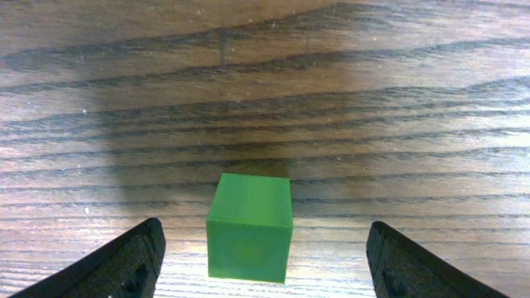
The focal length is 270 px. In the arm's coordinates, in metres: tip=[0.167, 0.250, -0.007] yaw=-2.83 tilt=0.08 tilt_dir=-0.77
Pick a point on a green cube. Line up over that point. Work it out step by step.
Green cube: pixel (249, 228)
Where the gripper would land: (264, 235)
Gap right in the picture: about -0.004 m
Gap up in the picture: about 0.015 m
Picture right, in the arm's axes = (cos(yaw), sin(yaw)) = (cos(-2.83), sin(-2.83)) = (-0.952, -0.307)
Picture up, in the arm's axes = (-sin(yaw), cos(yaw)) = (0.307, -0.952)
Move = gap right * picture right + gap up * picture up = -0.004 * (-0.952, -0.307) + 0.015 * (0.307, -0.952) = (0.008, -0.013) m
Goal = tip + move = (0.167, 0.250) + (0.008, -0.013) = (0.175, 0.237) m
Distance to move = sqrt(0.008^2 + (-0.013)^2) = 0.015 m
Lined up before the move (within 0.02 m)? 0.015 < 0.02, so yes
